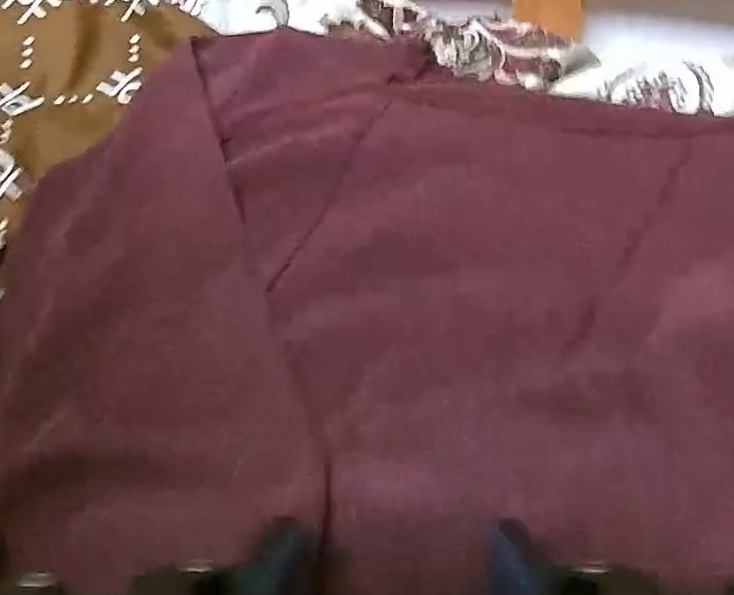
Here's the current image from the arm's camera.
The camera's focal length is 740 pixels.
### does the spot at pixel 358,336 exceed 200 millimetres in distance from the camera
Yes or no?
Yes.

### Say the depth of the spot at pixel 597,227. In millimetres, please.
263 millimetres or so.

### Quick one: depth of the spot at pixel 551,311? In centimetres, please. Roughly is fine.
Maybe 25 centimetres.

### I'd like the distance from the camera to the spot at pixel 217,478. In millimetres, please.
Estimated at 210 millimetres.

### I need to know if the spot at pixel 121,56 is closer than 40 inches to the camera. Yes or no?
Yes.

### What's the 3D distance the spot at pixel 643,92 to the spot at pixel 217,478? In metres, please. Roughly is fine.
approx 0.31 metres

